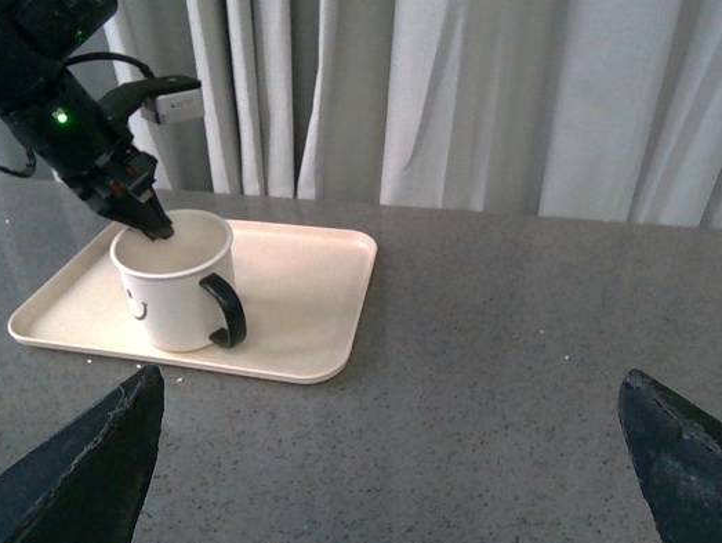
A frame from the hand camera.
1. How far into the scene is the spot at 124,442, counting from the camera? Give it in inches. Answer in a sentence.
From the look of it, the spot at 124,442 is 3.2 in from the camera.
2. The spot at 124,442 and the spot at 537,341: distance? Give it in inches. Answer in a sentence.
Going straight from the spot at 124,442 to the spot at 537,341 covers 17.4 in.
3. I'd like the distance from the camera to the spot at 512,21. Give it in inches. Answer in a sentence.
From where the picture was taken, the spot at 512,21 is about 21.5 in away.
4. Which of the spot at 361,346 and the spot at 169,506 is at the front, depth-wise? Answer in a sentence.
Of the spot at 361,346 and the spot at 169,506, the camera is closer to the spot at 169,506.
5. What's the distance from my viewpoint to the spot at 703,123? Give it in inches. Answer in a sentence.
Measured from the camera, the spot at 703,123 is 21.9 in away.
